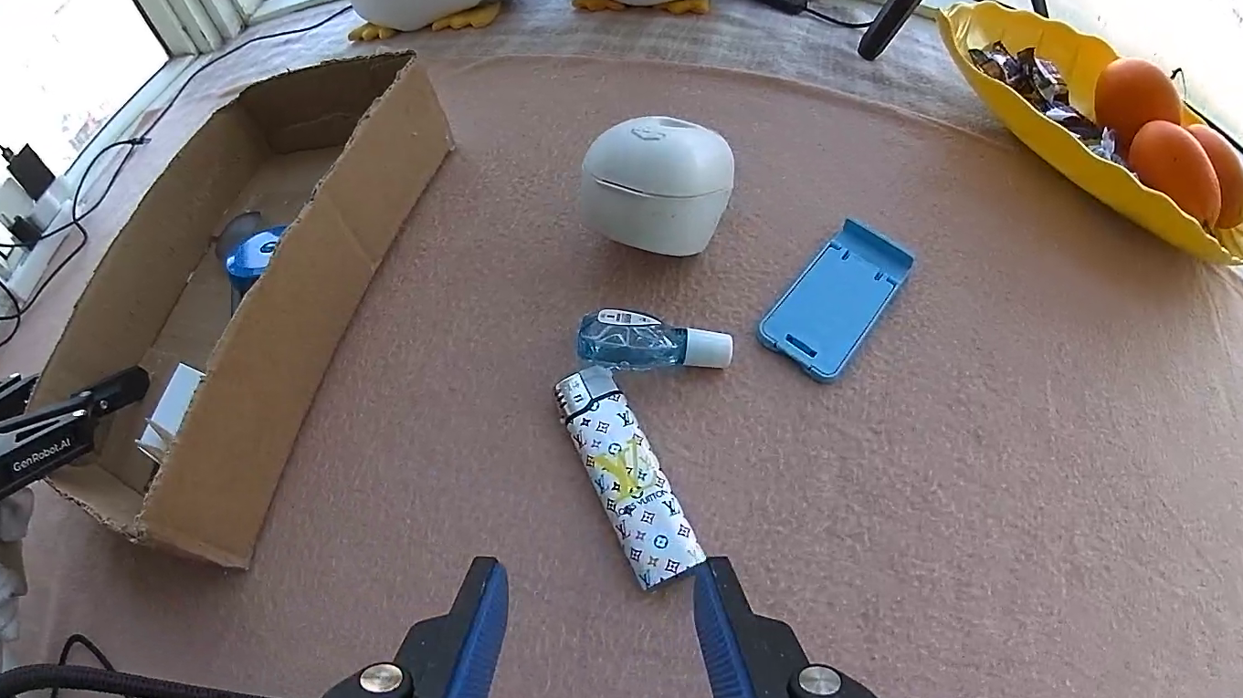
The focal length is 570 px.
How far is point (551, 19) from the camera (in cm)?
34.7
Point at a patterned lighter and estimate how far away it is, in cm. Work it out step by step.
Location: (624, 470)
Opposite edges: (596, 490), (657, 459)
Size in the image = √((657 − 596)² + (490 − 459)²) = 68 px
Actual size ≈ 2.3 cm
Depth = focal length × actual size / size in the image = 570 × 2.3 / 68 = 19.3 cm
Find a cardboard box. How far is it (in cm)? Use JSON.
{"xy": [380, 116], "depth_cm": 21.3}
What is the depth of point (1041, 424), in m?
0.18
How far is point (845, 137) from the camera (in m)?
0.25
